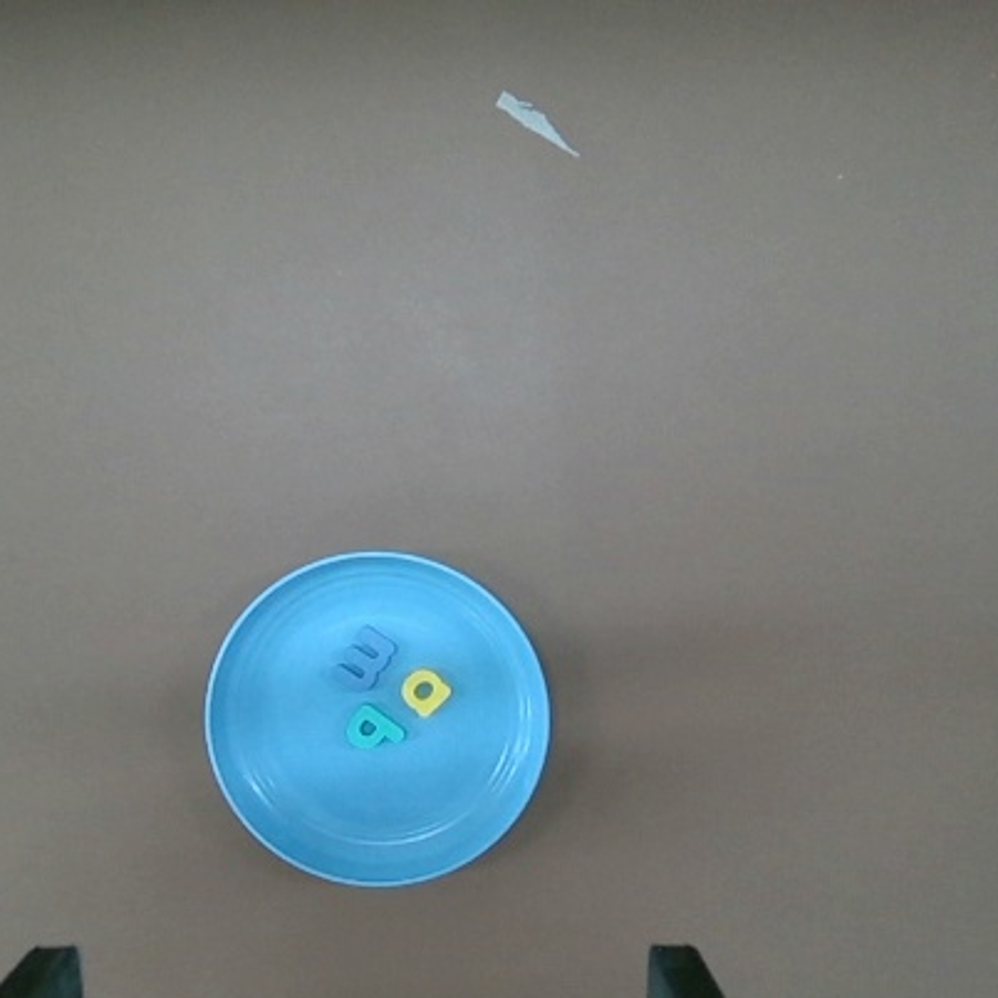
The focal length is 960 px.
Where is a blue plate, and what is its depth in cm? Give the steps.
Position in the image: (375, 768)
Opposite edges: (206, 719), (548, 719)
Apparent span = 548 - 206 = 342 px
Physical span ≈ 19.6 cm
Depth = focal length × physical span / apparent span = 960 × 19.6 / 342 = 55.0 cm
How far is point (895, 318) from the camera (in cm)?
54.5
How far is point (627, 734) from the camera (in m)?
0.57
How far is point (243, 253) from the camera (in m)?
0.54
